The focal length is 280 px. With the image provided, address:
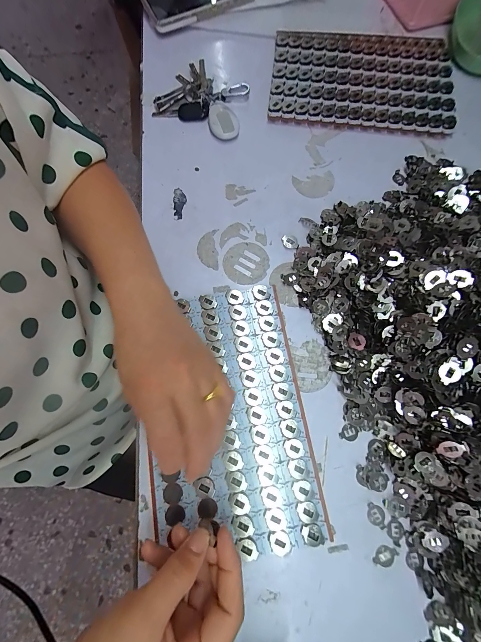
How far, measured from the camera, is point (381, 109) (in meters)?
0.368

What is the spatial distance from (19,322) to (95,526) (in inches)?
40.48

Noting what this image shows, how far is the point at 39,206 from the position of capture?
229mm

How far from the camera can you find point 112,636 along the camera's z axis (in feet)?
0.550

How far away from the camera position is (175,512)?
25.5 centimetres

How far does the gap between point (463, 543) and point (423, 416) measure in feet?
0.333

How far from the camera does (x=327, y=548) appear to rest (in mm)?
250

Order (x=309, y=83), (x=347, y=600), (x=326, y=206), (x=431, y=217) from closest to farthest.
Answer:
(x=347, y=600)
(x=431, y=217)
(x=326, y=206)
(x=309, y=83)

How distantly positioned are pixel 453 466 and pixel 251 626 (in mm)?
219

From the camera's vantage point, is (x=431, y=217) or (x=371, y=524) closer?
(x=371, y=524)

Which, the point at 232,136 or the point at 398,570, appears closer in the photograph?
the point at 398,570

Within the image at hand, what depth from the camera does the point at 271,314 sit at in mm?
305

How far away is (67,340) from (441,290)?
34.8 cm

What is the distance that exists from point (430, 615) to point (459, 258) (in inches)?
12.48

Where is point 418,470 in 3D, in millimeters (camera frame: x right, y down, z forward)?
(159, 134, 248)

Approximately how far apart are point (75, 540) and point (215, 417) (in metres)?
1.064

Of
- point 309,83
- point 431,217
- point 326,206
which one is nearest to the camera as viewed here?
point 431,217

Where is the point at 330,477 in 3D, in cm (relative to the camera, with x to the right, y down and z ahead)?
(8.7, 15.0, 26.6)

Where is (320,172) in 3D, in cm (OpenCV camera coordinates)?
(10.4, -19.4, 36.1)

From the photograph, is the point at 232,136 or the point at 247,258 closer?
the point at 247,258

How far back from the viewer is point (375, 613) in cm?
23.9

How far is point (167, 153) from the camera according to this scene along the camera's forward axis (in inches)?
14.70

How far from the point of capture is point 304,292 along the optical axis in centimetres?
30.9
